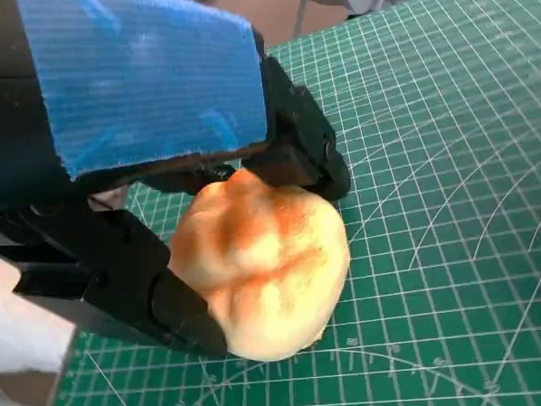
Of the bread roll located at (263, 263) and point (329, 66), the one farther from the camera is point (329, 66).
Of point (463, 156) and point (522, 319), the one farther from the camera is point (463, 156).
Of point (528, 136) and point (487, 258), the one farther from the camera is point (528, 136).
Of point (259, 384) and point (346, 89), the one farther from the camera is point (346, 89).
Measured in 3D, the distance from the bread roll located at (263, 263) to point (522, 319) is 3.7 inches.
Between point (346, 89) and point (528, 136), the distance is 4.4 inches.
